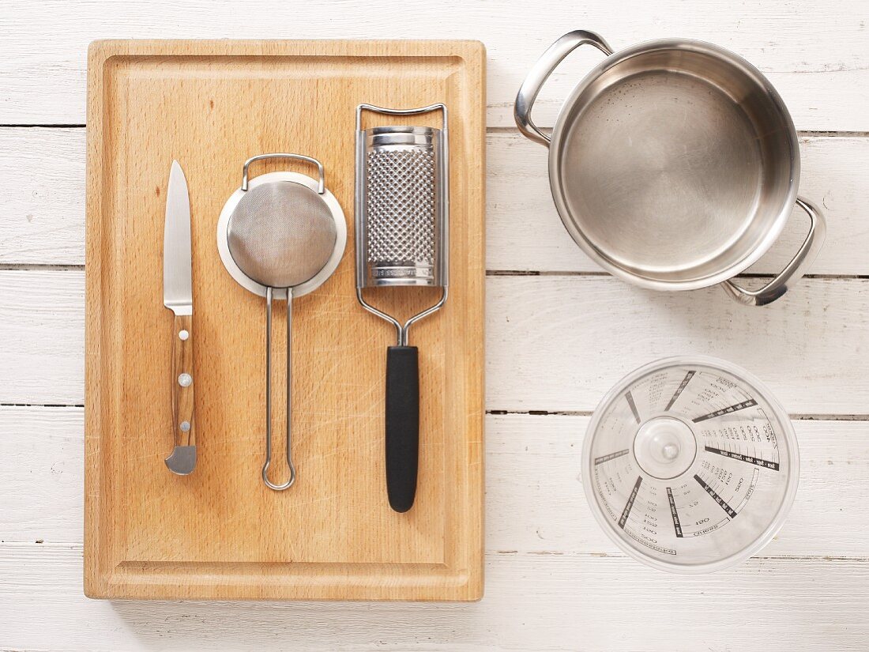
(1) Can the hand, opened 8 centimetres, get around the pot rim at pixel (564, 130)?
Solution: No.
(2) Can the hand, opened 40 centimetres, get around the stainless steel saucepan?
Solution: Yes.
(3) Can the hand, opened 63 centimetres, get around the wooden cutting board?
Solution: Yes.
